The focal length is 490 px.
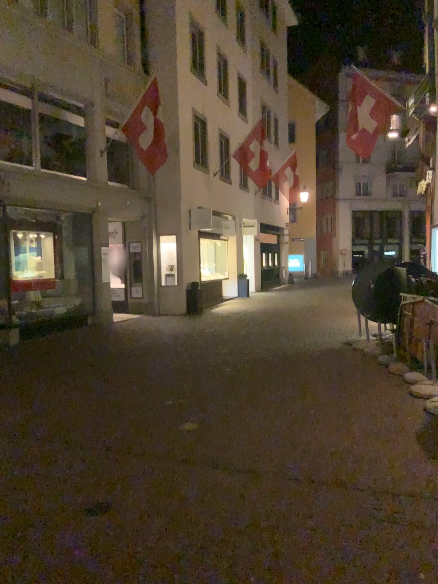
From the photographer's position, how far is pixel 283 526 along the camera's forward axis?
8.73 feet

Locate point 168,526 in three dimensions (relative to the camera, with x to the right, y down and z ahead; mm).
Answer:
(-280, 1374, 2773)

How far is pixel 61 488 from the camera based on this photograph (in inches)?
133

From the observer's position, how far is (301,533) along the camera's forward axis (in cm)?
258

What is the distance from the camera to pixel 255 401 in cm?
485

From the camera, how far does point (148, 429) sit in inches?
172

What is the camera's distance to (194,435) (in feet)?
13.5

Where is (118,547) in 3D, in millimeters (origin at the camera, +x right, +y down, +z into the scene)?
(-536, 1412, 2627)

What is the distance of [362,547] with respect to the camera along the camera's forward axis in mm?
2414

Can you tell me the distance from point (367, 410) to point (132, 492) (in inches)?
86.2

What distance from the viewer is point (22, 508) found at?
314 centimetres

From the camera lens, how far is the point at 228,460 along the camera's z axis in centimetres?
355

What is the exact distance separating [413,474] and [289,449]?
90 cm

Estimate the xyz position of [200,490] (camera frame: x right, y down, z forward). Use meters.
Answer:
(-0.11, 1.32, 3.15)
